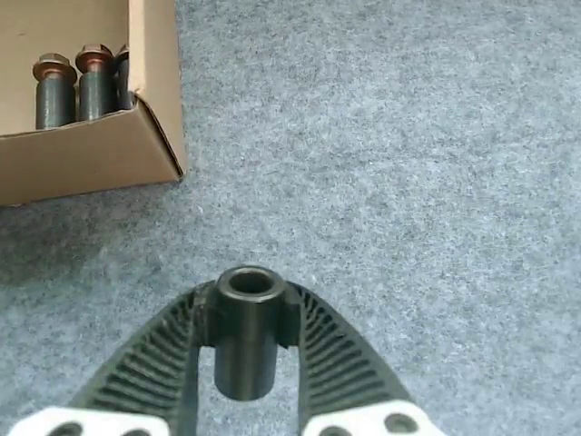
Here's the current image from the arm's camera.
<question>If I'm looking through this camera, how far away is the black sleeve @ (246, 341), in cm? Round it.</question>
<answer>The black sleeve @ (246, 341) lies at roughly 11 cm from the camera.</answer>
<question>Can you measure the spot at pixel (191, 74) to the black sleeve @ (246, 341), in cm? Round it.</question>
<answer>distance from the spot at pixel (191, 74) to the black sleeve @ (246, 341) is roughly 18 cm</answer>
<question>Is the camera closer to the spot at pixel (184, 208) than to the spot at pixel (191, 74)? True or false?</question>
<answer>True.</answer>
